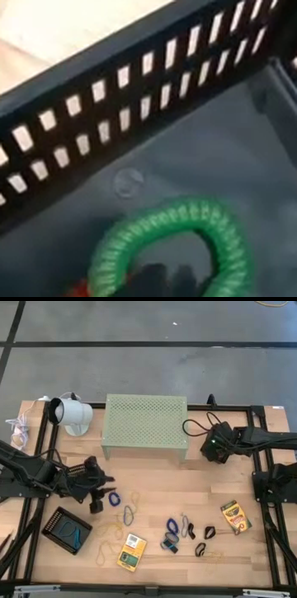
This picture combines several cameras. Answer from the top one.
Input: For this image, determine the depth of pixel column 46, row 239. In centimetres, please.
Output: Approx. 16.4 centimetres.
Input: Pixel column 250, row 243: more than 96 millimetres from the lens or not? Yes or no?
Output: Yes.
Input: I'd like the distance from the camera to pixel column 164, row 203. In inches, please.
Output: Approx. 6.7 inches.
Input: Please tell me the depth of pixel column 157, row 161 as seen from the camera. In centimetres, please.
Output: Approx. 17.3 centimetres.
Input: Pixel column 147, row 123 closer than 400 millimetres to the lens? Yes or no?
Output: Yes.
